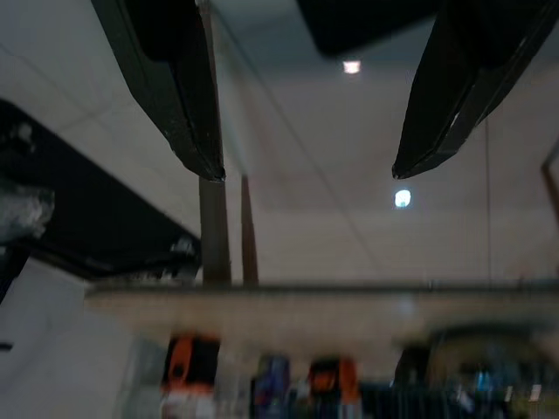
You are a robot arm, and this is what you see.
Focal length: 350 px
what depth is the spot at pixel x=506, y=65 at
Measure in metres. About 0.064 m.
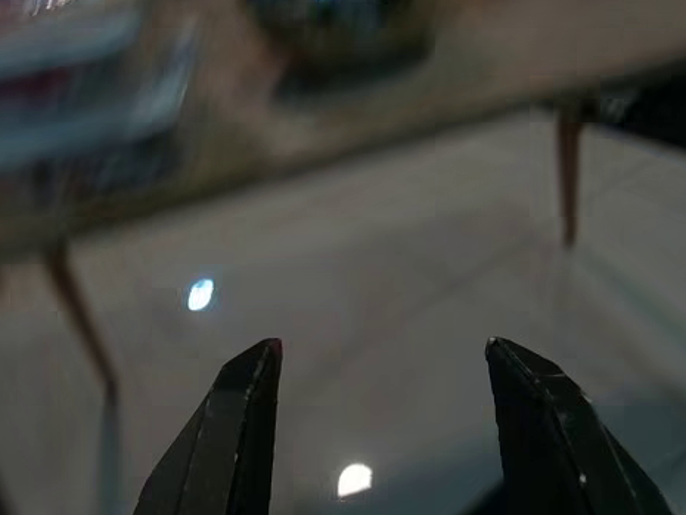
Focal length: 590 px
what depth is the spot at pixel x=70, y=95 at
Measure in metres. About 0.316 m.
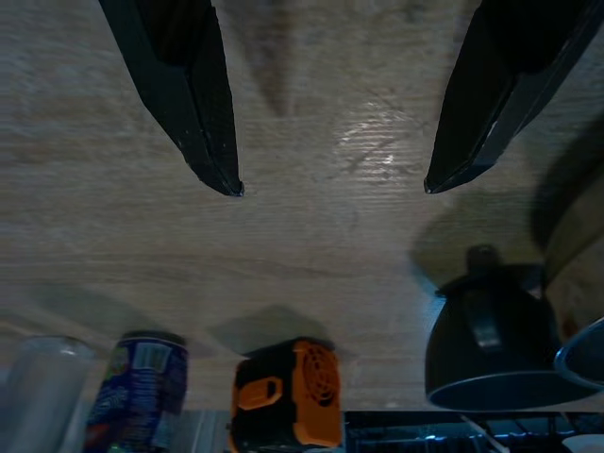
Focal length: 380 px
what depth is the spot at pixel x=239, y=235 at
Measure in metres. About 0.220 m.
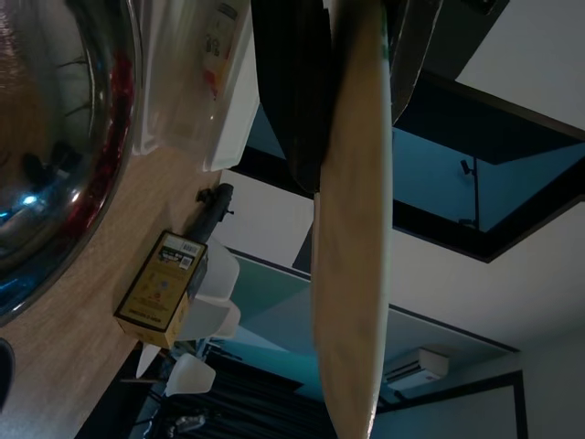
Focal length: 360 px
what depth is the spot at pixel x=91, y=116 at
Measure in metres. About 0.187 m.
